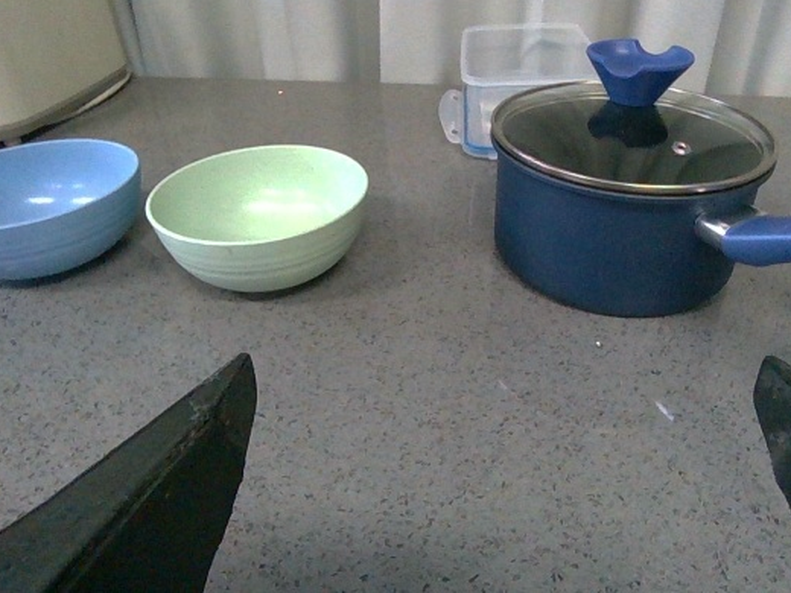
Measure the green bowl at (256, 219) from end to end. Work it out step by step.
Physical size ≈ 12.2 cm
Endpoints: (148, 218), (361, 218)
Size in the image = 361 − 148 = 213 px
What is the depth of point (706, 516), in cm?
24.1
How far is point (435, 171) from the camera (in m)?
0.52
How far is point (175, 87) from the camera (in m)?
0.73
